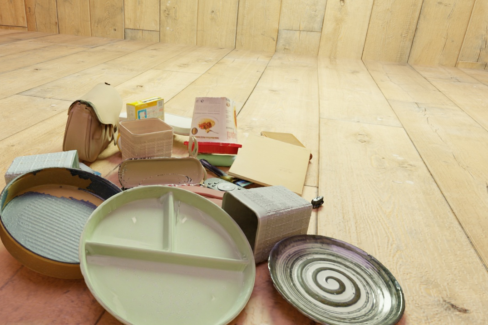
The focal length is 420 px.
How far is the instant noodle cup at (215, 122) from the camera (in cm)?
94.3
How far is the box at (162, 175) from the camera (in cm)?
77.6
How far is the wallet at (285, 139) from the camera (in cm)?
102.4
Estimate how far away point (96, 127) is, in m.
0.90
